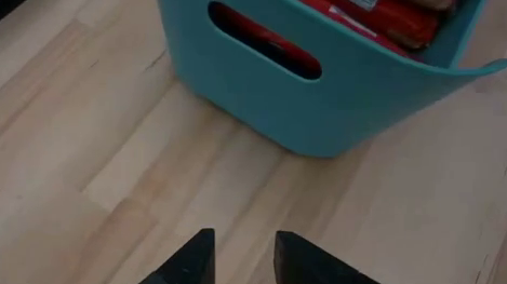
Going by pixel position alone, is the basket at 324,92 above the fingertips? yes
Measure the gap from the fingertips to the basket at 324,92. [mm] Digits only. 99
